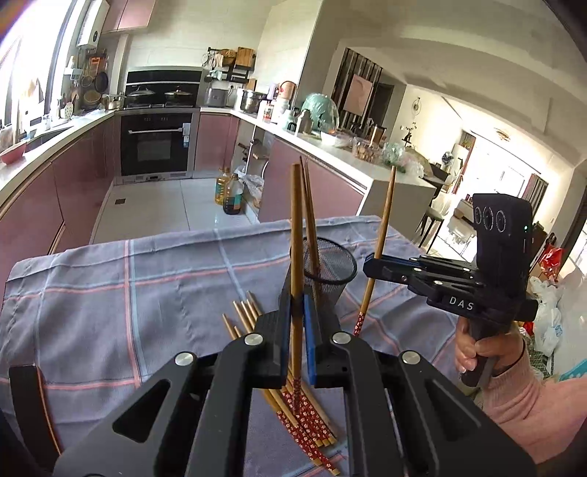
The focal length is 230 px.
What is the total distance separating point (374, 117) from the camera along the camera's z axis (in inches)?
146.83

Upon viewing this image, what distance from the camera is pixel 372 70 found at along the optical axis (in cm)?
303.8

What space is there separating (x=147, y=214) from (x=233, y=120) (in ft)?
4.032

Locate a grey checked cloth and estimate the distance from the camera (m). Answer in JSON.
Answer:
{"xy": [110, 294], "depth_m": 0.235}

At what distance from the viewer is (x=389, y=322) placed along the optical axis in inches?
12.98

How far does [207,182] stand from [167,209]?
27.31 inches

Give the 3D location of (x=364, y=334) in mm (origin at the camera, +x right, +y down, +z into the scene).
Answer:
(102, 144, 301)

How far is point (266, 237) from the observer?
1.434 ft

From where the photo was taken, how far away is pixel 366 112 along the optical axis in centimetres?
356.8

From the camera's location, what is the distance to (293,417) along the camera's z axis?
7.30 inches

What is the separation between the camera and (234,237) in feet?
1.344

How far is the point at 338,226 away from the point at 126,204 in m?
1.931

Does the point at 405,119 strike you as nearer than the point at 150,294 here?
No

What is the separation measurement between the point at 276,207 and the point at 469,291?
1.343 meters

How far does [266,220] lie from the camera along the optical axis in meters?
1.574

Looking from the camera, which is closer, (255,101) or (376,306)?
(376,306)

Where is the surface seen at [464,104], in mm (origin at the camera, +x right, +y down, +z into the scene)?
(3224, -2541, 2826)

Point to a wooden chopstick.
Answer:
(296,234)

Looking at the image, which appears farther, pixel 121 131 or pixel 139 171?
pixel 139 171
